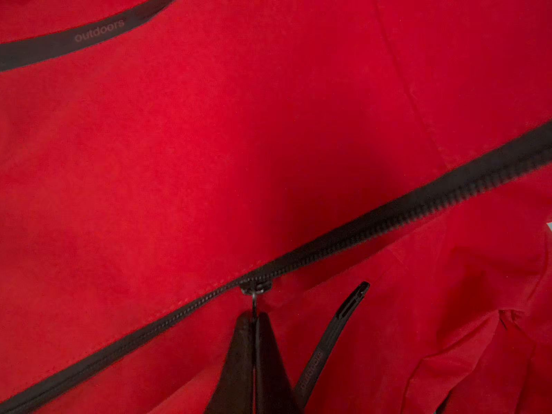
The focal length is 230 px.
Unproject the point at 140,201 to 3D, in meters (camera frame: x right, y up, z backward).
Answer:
(-0.053, 0.002, -0.085)

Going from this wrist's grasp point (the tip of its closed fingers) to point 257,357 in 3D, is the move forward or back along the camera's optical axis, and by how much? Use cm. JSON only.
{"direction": "back", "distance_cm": 2.4}

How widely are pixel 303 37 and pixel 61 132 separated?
99 millimetres

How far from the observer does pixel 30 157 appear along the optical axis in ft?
0.268

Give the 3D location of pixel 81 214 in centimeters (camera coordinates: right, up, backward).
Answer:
(-7.7, -0.3, -8.4)

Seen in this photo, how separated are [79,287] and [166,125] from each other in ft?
0.228

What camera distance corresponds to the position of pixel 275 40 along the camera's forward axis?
0.082 m

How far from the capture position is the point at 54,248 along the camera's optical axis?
8.4cm

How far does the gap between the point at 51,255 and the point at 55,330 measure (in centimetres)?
2.8

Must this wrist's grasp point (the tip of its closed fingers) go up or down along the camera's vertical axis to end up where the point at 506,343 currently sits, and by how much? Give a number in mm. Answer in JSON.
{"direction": "down", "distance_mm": 75}

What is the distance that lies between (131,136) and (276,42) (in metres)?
0.064

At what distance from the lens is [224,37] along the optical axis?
84 mm

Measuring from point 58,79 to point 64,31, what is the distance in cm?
2.0

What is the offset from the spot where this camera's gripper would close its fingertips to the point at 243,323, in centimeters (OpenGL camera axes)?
(-0.4, 0.9, 1.2)

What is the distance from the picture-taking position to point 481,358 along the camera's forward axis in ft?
0.791

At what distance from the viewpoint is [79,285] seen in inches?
3.38

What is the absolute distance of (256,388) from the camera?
0.068 meters

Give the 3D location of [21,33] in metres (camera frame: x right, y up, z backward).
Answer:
(-0.106, 0.067, -0.084)

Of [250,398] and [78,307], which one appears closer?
[250,398]

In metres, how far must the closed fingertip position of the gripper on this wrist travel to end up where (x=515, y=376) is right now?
0.293

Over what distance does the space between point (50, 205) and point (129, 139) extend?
4.0cm

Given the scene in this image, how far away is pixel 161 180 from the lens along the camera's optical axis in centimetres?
8.5

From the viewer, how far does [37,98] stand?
0.084 meters

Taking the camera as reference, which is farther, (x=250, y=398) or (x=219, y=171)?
(x=219, y=171)
